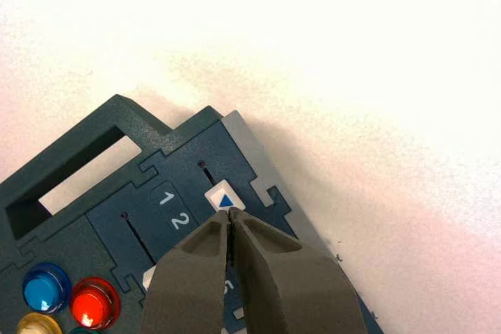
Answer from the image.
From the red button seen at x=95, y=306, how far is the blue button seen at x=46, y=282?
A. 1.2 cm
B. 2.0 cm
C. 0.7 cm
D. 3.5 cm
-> D
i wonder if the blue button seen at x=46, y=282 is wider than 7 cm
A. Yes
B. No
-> B
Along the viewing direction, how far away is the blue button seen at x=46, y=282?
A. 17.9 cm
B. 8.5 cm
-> A
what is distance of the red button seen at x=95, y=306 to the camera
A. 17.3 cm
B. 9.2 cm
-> A
